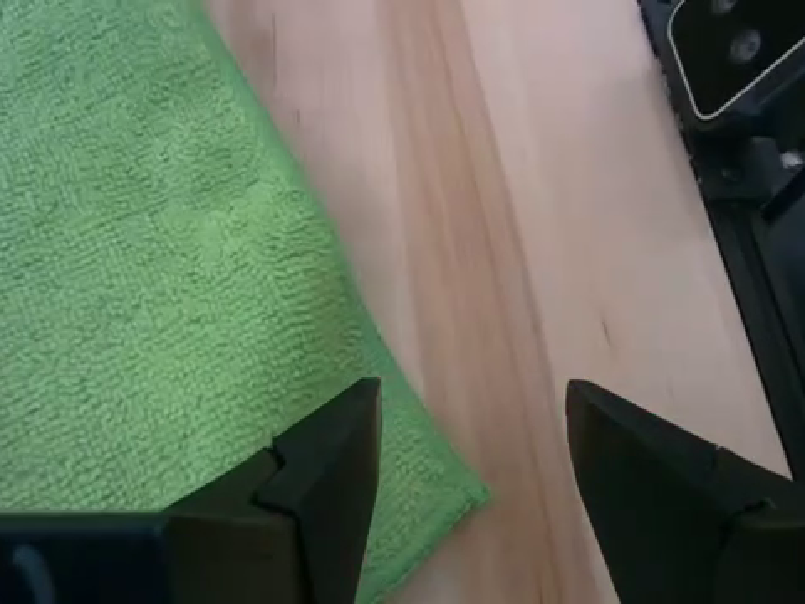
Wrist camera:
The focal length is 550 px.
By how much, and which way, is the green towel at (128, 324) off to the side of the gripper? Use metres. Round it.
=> Something like 0.08 metres left.
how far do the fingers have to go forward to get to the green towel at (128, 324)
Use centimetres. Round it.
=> 2 centimetres ahead.
